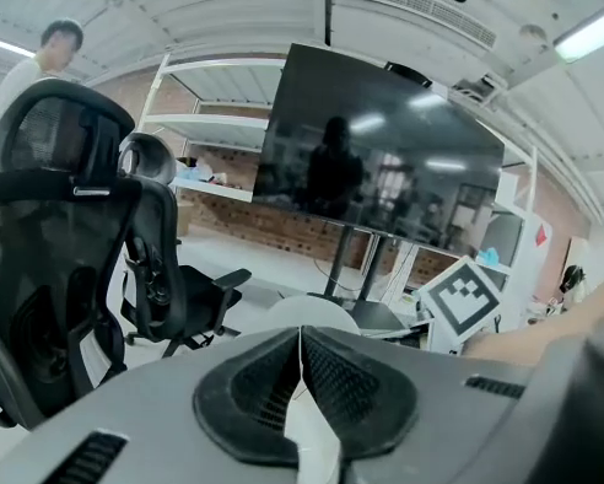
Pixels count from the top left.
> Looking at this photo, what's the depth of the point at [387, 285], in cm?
99.2cm
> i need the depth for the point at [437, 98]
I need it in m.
0.608m
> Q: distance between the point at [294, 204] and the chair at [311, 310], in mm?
403mm
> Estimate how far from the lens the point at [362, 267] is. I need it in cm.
160.4cm
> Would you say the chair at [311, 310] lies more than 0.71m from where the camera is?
no
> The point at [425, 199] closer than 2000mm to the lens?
yes
